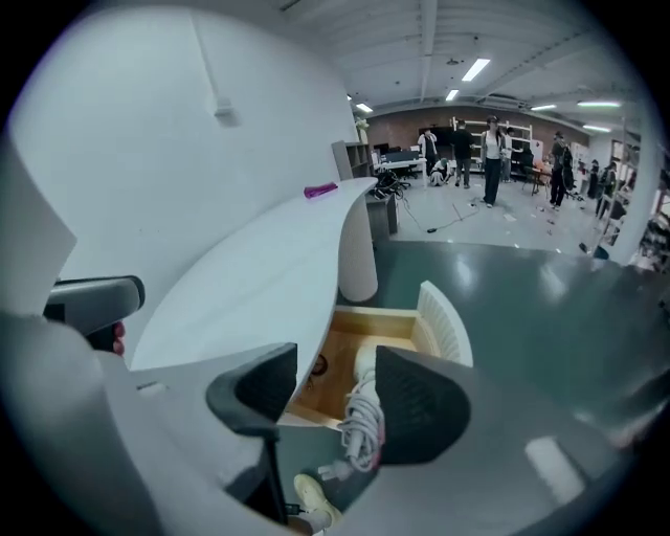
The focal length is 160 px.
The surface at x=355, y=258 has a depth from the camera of 87.3 centimeters.
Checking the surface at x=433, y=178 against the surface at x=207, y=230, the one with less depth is the surface at x=207, y=230.
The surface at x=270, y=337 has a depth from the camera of 17.0 centimeters.
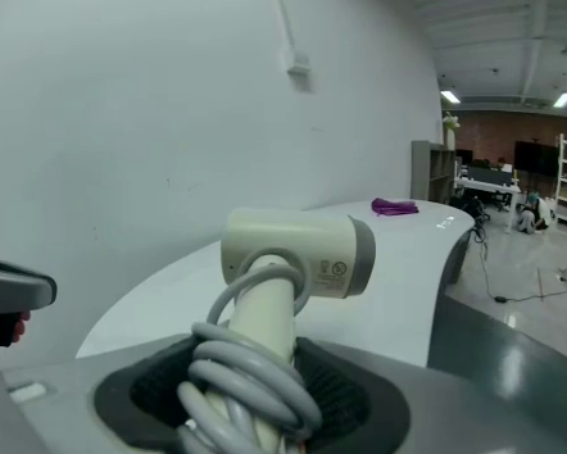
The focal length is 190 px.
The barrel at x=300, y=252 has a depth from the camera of 12.4 centimeters.
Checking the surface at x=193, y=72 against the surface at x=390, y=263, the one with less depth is the surface at x=390, y=263.
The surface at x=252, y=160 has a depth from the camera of 63.7 centimeters.
